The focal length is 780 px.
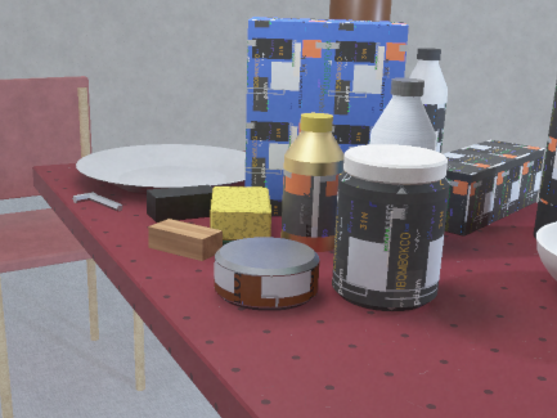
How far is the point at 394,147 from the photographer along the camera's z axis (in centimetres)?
64.3

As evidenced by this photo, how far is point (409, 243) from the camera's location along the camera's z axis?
0.59 m

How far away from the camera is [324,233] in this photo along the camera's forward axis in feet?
2.43

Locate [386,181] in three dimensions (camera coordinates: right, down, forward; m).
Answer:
(0.080, -0.020, 0.584)

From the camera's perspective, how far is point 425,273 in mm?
607

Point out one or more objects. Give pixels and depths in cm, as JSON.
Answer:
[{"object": "sponge", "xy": [241, 212], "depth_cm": 74.2}, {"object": "box", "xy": [490, 183], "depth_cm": 82.9}]

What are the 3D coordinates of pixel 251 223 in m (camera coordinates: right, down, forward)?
(-0.026, 0.014, 0.745)

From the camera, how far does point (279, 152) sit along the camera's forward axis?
2.730ft

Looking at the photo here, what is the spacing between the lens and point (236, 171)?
1009mm

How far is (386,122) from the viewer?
0.72 metres

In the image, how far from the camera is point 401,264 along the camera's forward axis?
0.60 m

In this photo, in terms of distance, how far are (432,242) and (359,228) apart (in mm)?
58
